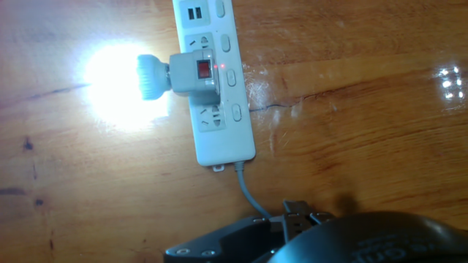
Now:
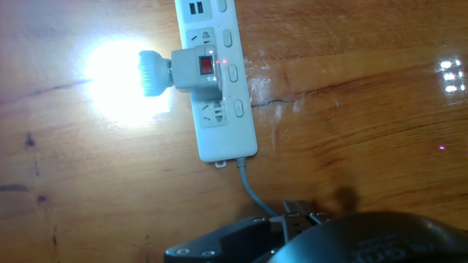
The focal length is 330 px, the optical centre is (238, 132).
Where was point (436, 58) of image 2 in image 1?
[434, 64]
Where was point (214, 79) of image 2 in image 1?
[212, 83]
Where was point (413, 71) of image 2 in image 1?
[410, 77]
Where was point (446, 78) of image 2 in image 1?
[443, 83]
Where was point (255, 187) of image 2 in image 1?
[253, 191]
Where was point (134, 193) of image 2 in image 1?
[131, 197]
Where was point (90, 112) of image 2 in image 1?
[88, 115]
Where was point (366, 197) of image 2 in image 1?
[365, 202]
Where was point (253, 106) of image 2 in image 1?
[251, 110]
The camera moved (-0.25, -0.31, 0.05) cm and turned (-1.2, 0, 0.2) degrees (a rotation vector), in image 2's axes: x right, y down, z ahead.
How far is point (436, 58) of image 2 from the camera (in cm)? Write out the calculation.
Match in image 1: (434, 64)
Lens distortion: small
Without the rotation = (434, 64) rotated by (1.2, 0, -0.2) degrees = (435, 56)
Parallax in y = 56 - 58 = -2 px, too small to triangulate
Depth by eye ≈ 42.1 cm
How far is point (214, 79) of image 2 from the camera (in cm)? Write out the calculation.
Match in image 1: (212, 83)
Lens distortion: small
Without the rotation = (212, 83) rotated by (1.2, 0, -0.2) degrees = (212, 76)
Parallax in y = 76 - 79 = -3 px, too small to triangulate
Depth by eye ≈ 33.1 cm
